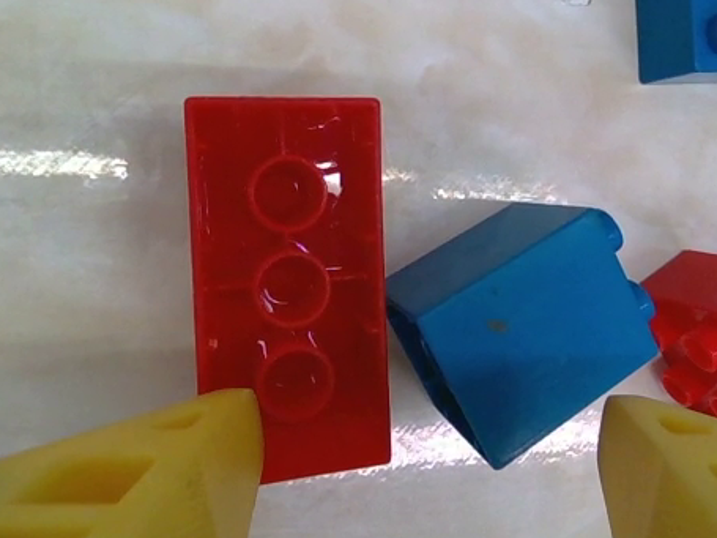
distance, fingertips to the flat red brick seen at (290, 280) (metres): 0.033
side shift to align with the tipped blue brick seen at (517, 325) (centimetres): right: 1.5
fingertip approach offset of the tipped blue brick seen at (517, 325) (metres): 0.017
